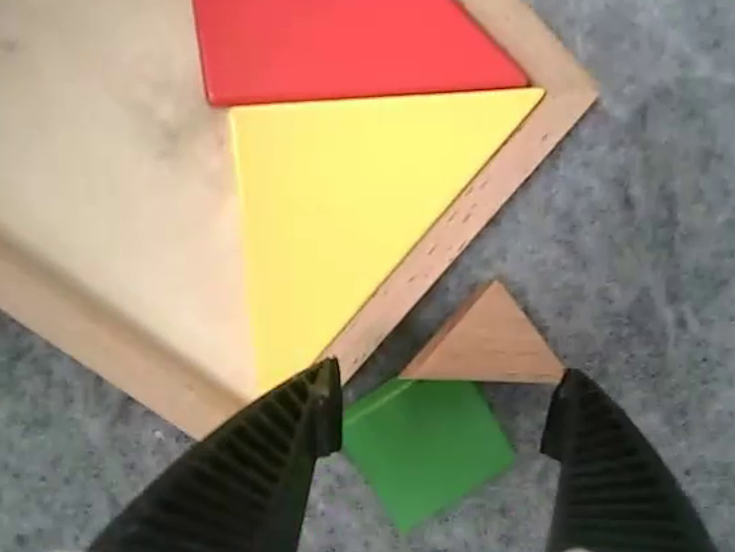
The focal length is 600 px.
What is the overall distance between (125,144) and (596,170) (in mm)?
109

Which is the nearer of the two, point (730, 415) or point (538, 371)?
point (538, 371)

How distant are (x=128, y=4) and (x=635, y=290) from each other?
0.14 m

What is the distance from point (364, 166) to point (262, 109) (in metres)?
0.02

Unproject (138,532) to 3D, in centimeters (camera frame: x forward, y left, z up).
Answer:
(8.1, 3.0, -3.4)

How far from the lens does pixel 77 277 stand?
0.446 ft

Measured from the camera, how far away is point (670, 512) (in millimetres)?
84

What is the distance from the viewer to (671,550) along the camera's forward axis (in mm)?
77

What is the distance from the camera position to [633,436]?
99 mm

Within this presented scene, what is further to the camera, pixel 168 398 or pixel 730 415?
pixel 730 415

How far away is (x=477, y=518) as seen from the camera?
0.16 m

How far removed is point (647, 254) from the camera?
151 millimetres

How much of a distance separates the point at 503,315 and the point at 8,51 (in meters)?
0.12

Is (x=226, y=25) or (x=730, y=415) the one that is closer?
(x=226, y=25)

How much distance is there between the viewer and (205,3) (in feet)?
0.39

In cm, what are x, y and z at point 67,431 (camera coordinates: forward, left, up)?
(14.5, 7.1, -3.7)

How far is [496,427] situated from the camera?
14.8 cm

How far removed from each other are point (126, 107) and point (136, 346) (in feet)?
0.17

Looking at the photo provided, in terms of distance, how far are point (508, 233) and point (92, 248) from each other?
9.6 centimetres

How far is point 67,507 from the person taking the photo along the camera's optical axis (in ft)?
0.49

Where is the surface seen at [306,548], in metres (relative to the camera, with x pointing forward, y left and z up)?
(0.158, 0.016, -0.072)
